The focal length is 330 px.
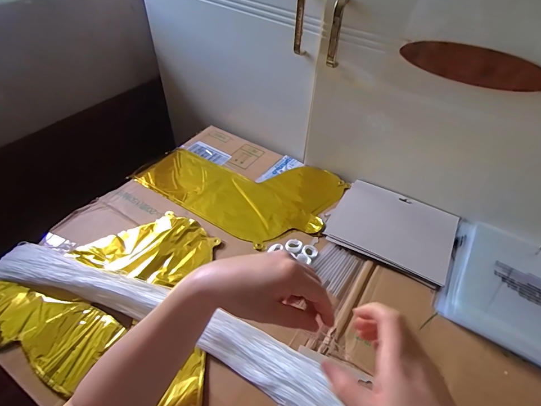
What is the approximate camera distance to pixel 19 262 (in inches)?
19.46

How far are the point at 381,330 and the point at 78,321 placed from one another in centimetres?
40.9

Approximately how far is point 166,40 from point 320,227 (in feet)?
2.10

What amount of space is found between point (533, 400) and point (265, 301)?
39.8 cm

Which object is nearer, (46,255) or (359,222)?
(46,255)

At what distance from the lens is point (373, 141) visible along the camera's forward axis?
0.66m

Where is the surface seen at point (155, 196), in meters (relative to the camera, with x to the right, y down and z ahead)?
(-0.220, -0.012, 0.624)

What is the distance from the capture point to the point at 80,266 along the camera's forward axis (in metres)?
0.48

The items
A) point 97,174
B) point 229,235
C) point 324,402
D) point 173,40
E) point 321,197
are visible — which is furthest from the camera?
point 97,174

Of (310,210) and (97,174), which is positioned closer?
(310,210)

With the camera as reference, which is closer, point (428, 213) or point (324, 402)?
point (324, 402)

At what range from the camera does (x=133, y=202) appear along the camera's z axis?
0.62 meters

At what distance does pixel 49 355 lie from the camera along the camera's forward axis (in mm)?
422

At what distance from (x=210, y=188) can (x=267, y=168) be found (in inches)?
5.16

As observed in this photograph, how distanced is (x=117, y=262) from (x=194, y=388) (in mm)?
227

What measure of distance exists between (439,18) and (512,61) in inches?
9.06

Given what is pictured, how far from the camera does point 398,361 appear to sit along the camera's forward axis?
236 millimetres

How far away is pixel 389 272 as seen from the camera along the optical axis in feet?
1.74

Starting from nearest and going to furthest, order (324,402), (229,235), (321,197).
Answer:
(324,402), (229,235), (321,197)

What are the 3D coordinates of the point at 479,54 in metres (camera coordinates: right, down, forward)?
(0.281, -0.199, 0.432)

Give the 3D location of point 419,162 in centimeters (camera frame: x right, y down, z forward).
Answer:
(29.3, -7.9, 63.6)

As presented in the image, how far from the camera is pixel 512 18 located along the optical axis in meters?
0.57

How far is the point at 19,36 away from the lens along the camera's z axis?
631mm
